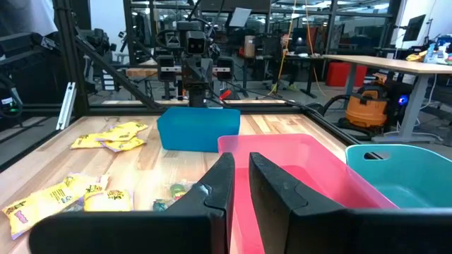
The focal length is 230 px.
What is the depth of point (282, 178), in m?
0.079
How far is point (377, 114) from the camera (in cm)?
280.1
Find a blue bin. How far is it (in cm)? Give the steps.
Location: (192, 127)
Edge pixels: (158, 127), (238, 131)
Size in pixels = √((238 - 158)² + (131 - 127)²) = 80 px
True size ≈ 17.6 cm
Depth = focal length · true size / size in pixels = 230 · 17.6 / 80 = 50.6 cm
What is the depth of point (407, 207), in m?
0.352
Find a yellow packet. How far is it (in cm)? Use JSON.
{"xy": [106, 200], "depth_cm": 32.8}
